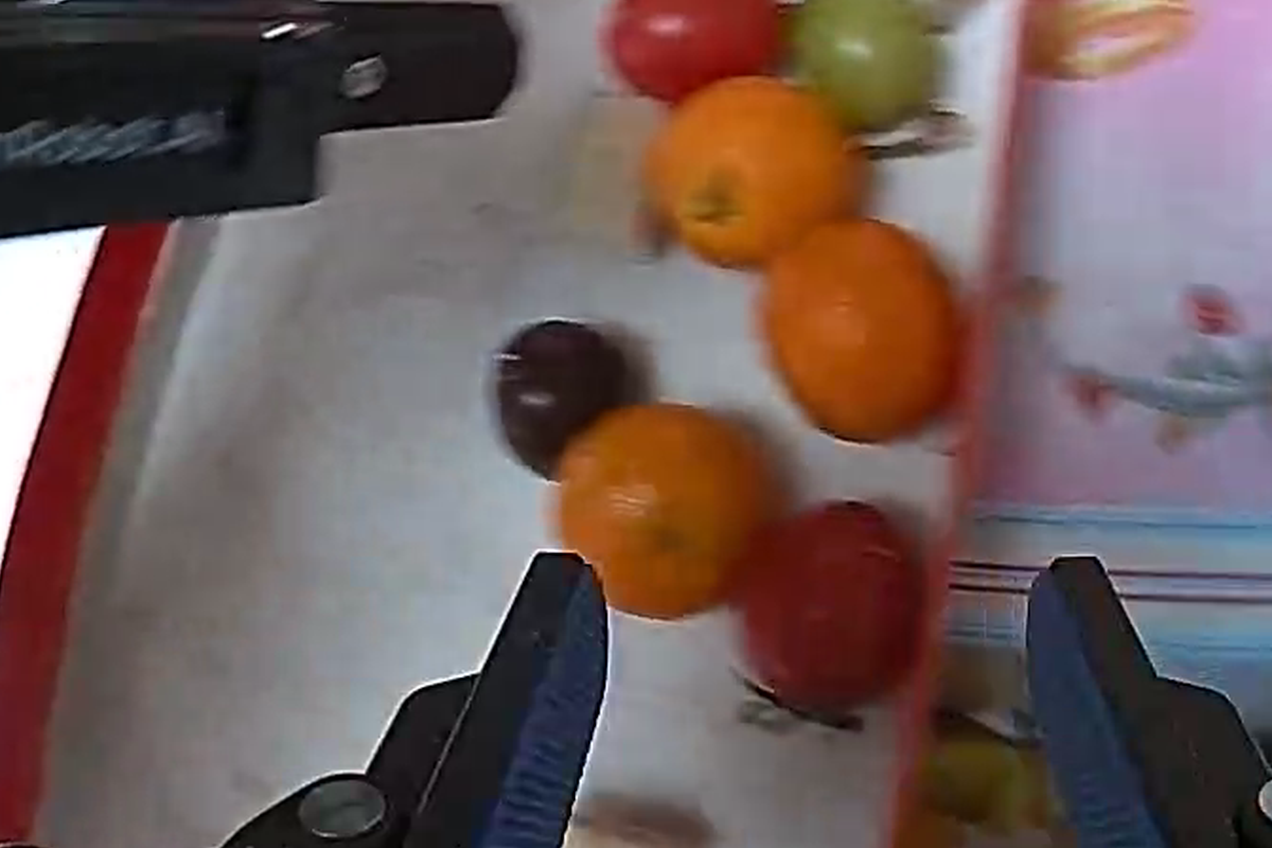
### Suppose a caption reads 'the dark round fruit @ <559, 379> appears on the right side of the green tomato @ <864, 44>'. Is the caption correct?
no

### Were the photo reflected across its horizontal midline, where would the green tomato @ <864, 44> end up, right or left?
right

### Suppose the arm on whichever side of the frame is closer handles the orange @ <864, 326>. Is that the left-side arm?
no

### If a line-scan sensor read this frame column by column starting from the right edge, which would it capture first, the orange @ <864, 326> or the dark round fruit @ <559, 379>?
the orange

